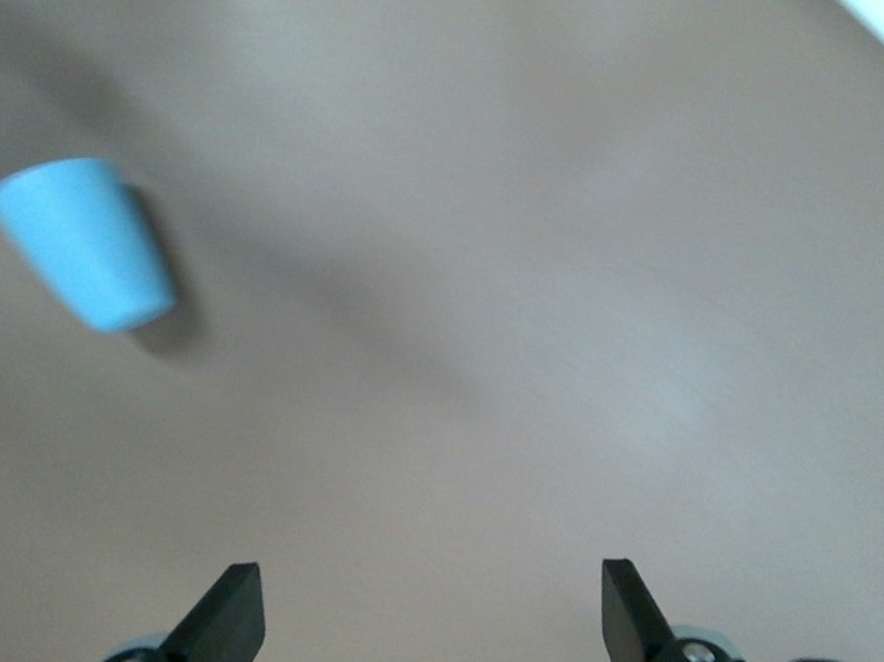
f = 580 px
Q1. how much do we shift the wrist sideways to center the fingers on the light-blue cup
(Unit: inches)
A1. left 9.8

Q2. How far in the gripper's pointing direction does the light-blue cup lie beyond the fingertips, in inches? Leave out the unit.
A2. 8.9

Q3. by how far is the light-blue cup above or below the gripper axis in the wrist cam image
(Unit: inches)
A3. up 5.1

